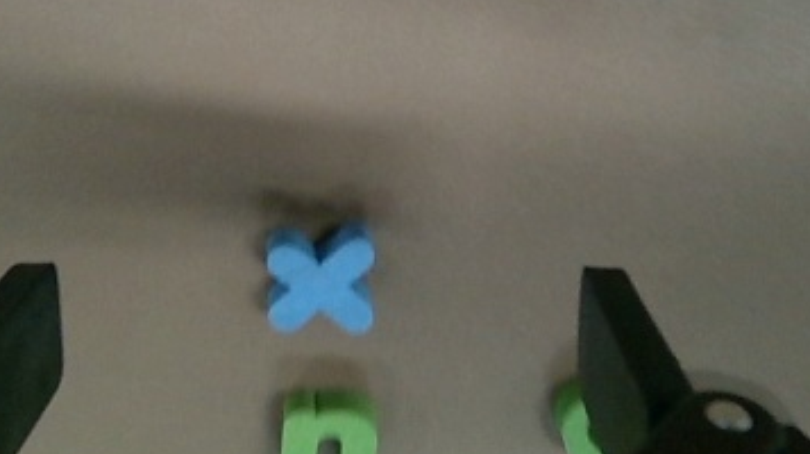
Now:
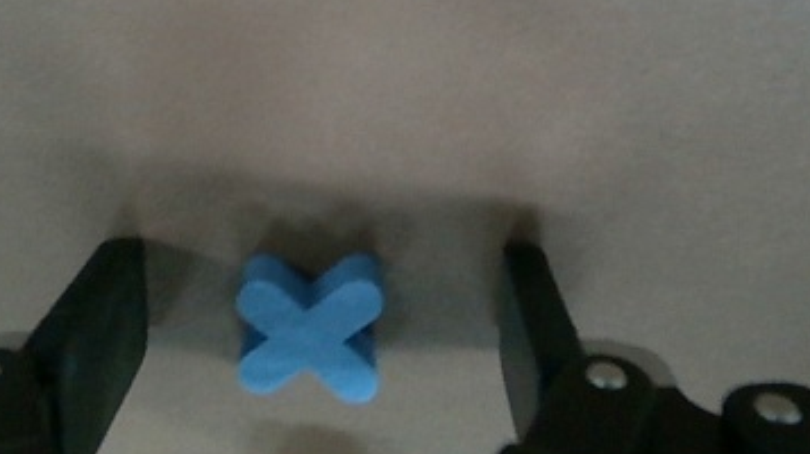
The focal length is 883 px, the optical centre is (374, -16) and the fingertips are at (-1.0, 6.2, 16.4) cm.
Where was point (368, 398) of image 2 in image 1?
[367, 329]
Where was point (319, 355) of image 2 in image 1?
[331, 299]
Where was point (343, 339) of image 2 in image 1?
[348, 284]
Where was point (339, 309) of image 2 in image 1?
[344, 262]
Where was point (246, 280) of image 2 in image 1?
[271, 246]
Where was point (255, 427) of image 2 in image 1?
[279, 360]
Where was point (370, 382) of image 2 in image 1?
[369, 316]
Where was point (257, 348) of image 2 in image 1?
[281, 297]
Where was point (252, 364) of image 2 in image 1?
[278, 310]
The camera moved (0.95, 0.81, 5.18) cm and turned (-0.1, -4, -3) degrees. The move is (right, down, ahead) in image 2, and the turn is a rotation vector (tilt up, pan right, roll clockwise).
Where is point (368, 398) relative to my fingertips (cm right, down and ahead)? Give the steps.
Same point in image 1: (367, 329)
Lens distortion: small
Without the rotation = (367, 329) rotated by (0.1, 4, 3) degrees = (411, 328)
Shift in y = 328 - 398 = -70 px
Pixels from centre = 328 - (-16) = 344 px
Depth = (focal length × move down - pixels from centre × move ahead) / shift = (883 × 0.81 - 344 × 5.18) / (-70) = (715.23 - 1781.92) / (-70) = -1066.69 / (-70) = 15.2 cm
Right of the camera = (x - centre x) × depth / focal length = (368 - 374) × 15.2 / 883 = -0.1 cm
Down from the camera = (y - centre y) × depth / focal length = (398 - (-16)) × 15.2 / 883 = 7.1 cm
Offset = (right, down, depth) - fingertips = (-0.1, 7.1, 15.2) - (-1.0, 6.2, 16.4) = (0.9, 0.9, -1.2) cm
Is that point where the fingertips would close? yes
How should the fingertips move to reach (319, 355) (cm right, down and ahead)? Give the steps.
Same point in image 1: (331, 299)
Lens distortion: small
Without the rotation = (331, 299) rotated by (0.1, 4, 3) degrees = (376, 296)
Shift in y = 296 - 355 = -59 px
Pixels from centre = 296 - (-16) = 312 px
Depth = (focal length × move down - pixels from centre × move ahead) / shift = (883 × 0.81 - 312 × 5.18) / (-59) = (715.23 - 1616.16) / (-59) = -900.93 / (-59) = 15.3 cm
Right of the camera = (x - centre x) × depth / focal length = (319 - 374) × 15.3 / 883 = -1.0 cm
Down from the camera = (y - centre y) × depth / focal length = (355 - (-16)) × 15.3 / 883 = 6.4 cm
Offset = (right, down, depth) - fingertips = (-1.0, 6.4, 15.3) - (-1.0, 6.2, 16.4) = (0.0, 0.2, -1.1) cm
Is that point where the fingertips would close? yes
